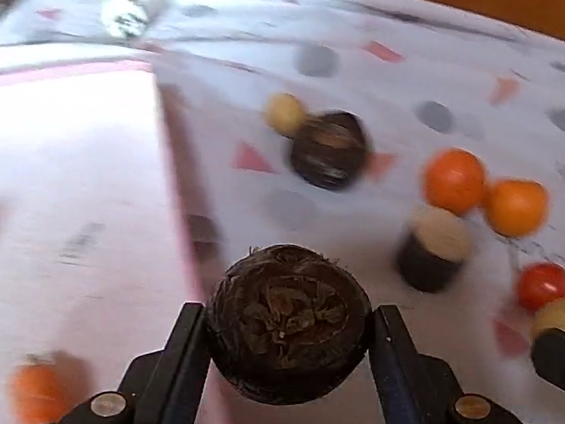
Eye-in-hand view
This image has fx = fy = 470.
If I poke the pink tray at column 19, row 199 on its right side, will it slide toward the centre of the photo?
no

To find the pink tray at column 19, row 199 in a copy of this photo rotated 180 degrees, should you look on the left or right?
right

